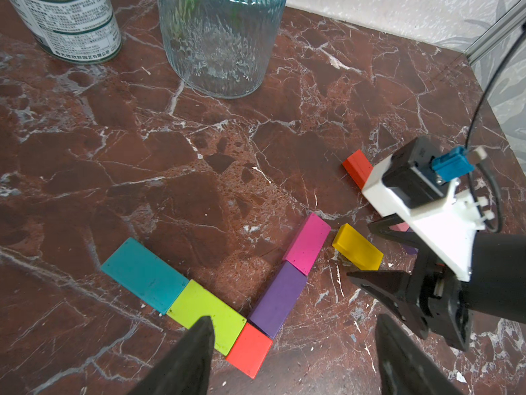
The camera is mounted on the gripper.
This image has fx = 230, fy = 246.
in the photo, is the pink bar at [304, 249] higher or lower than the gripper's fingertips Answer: Higher.
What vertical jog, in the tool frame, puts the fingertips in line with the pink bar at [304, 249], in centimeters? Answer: Down by 6.6 centimeters.
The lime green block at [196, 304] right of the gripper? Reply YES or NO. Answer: NO.
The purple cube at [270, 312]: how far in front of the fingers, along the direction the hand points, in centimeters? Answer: Approx. 8.0 centimeters.
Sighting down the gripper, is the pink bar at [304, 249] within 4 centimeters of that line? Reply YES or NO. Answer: NO.
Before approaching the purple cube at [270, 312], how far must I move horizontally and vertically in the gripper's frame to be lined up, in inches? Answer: Left by 0.9 inches; down by 3.7 inches.
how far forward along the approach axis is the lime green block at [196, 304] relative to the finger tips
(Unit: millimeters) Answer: Approx. 70 millimeters.
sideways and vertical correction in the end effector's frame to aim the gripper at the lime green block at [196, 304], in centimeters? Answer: Left by 8.3 centimeters; down by 7.2 centimeters.
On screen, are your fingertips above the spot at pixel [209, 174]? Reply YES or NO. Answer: NO.
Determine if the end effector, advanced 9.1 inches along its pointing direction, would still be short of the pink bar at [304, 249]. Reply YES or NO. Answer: NO.
